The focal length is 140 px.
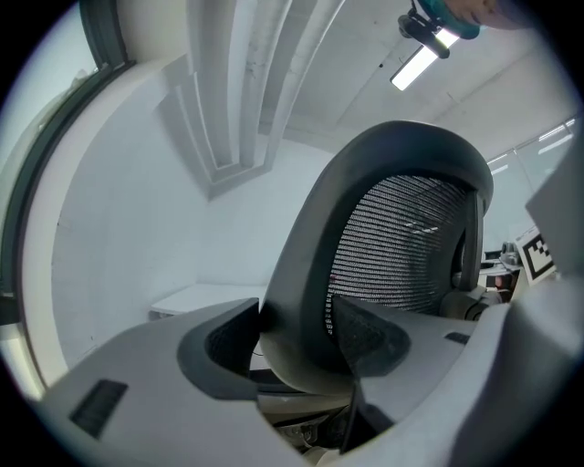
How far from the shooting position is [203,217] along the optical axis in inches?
41.61

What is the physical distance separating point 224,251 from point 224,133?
0.94 m

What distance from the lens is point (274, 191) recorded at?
51.12 inches

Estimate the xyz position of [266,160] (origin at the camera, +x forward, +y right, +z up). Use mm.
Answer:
(1198, -250, 676)

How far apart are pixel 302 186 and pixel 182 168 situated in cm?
106.7

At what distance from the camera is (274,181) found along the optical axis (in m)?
1.32

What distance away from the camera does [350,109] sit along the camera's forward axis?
1687 mm

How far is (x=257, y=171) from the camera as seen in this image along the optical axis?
129.0 centimetres

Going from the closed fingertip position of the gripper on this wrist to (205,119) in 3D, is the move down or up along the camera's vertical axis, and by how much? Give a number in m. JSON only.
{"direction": "up", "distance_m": 0.806}

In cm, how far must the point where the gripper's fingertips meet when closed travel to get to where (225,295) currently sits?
83.9

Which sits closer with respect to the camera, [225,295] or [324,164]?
[225,295]

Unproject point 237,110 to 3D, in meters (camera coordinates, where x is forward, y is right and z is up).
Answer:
(0.697, -0.367, 0.799)

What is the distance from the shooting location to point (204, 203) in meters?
1.05

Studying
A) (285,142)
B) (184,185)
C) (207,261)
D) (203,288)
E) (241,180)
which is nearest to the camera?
(184,185)

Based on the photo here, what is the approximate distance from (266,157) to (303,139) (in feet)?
3.03

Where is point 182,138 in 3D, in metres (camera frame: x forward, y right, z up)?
(0.507, -0.570, 0.480)

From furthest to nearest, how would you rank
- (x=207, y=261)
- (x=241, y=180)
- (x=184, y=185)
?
(x=241, y=180) > (x=207, y=261) > (x=184, y=185)

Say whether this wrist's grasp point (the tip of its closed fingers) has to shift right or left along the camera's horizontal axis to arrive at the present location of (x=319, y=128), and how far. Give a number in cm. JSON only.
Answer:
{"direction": "right", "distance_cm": 41.0}

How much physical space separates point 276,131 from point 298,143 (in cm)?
74.8

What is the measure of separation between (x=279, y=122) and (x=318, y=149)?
948 mm

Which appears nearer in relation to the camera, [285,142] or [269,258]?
[269,258]

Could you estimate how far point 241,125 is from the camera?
812 millimetres

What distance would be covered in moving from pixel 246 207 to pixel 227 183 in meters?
0.30

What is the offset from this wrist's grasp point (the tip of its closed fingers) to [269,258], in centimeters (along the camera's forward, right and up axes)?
(105.0, -21.3, -17.7)

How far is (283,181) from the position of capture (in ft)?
4.42

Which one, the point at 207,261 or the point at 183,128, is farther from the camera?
the point at 207,261

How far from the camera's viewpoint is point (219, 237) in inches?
42.24
